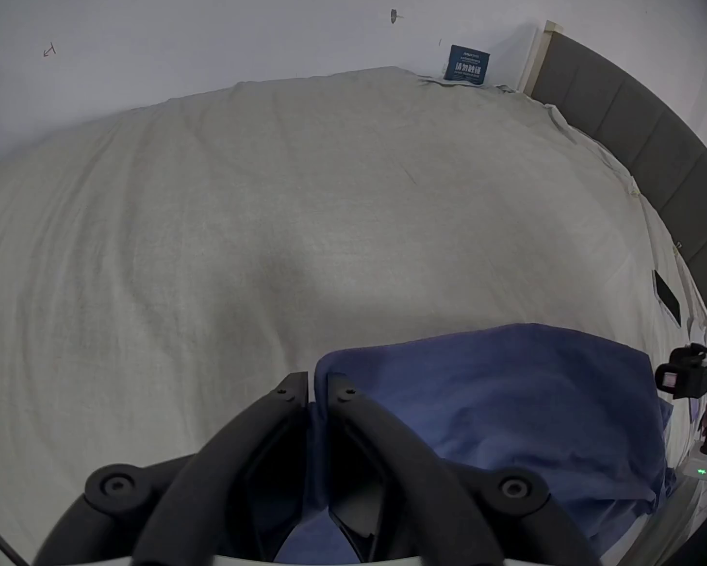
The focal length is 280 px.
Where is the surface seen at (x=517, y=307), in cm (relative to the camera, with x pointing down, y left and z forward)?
(3.1, -18.2, 27.5)

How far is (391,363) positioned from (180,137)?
1.579ft

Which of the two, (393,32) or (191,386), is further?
(393,32)

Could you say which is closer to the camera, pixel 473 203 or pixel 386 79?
pixel 473 203

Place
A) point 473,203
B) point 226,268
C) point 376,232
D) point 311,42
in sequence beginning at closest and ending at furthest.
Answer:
point 226,268
point 376,232
point 473,203
point 311,42

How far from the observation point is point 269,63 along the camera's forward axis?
1.797ft

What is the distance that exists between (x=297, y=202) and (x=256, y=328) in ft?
0.52

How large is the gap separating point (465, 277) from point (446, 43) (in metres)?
0.82

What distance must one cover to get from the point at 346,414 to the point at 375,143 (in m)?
0.41

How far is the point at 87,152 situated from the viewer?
333mm

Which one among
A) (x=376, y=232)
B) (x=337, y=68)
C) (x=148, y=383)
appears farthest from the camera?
(x=337, y=68)

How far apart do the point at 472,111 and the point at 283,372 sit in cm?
66.5

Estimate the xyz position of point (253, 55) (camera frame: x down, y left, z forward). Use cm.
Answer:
(-58.9, 24.4, 51.3)

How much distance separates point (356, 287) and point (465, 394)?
5.36 inches

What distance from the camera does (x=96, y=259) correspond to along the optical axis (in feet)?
0.74

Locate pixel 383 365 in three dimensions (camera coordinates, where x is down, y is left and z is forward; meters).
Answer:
(0.048, -0.018, 0.158)

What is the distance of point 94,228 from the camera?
245 millimetres

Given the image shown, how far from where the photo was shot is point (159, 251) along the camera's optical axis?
247 millimetres

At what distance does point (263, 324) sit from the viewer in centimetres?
22.9

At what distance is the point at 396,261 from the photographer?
11.13 inches

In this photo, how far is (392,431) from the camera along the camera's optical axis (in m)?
0.07

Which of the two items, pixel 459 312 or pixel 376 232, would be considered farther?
pixel 376 232

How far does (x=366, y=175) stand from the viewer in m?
0.35
